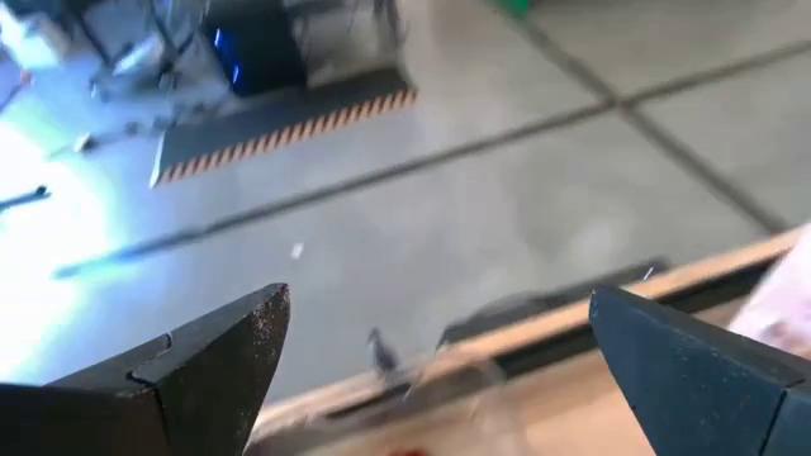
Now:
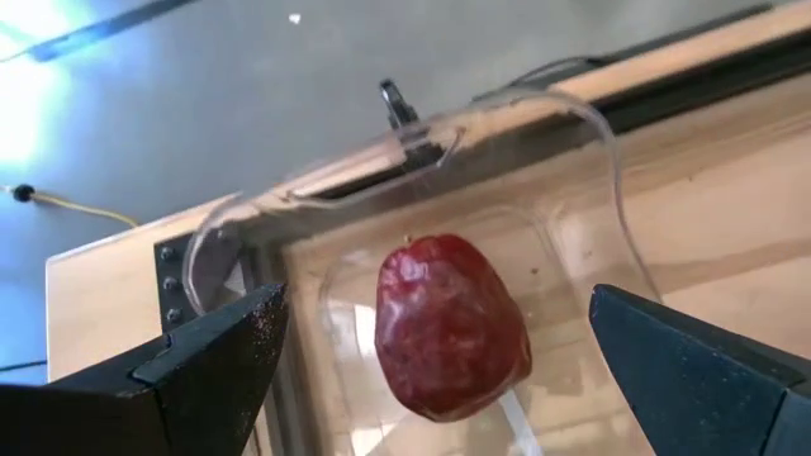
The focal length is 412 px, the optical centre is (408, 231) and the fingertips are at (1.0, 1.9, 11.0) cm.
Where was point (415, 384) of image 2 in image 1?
out of view
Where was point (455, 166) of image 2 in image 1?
[417, 396]
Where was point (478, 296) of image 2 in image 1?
out of view
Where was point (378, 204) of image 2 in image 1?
[363, 426]
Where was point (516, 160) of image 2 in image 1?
[453, 393]
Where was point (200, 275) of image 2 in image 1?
out of view
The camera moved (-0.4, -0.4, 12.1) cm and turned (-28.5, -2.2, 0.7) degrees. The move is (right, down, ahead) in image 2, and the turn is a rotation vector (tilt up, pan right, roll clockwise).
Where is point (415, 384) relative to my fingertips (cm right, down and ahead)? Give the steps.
Same point in image 1: out of view, so can't triangulate
Depth: about 17.7 cm
Right of the camera = (x - centre x) * depth / focal length = (415 - 408) * 17.7 / 412 = 0.3 cm
Down from the camera = (y - centre y) * depth / focal length = (384 - 231) * 17.7 / 412 = 6.6 cm
From the fingertips = (right, down, depth) - fingertips = (0.3, 6.6, 17.7) - (1.0, 1.9, 11.0) = (-0.7, 4.7, 6.7) cm
If I closed now, would that point be between the fingertips? no
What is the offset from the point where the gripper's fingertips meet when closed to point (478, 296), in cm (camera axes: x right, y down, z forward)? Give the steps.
Same point in image 1: out of view, so can't triangulate
Depth: about 18.3 cm
Right of the camera = (x - centre x) * depth / focal length = (478 - 408) * 18.3 / 412 = 3.1 cm
Down from the camera = (y - centre y) * depth / focal length = (296 - 231) * 18.3 / 412 = 2.9 cm
From the fingertips = (right, down, depth) - fingertips = (3.1, 2.9, 18.3) - (1.0, 1.9, 11.0) = (2.1, 1.0, 7.3) cm
If I closed now, would that point be between the fingertips? no
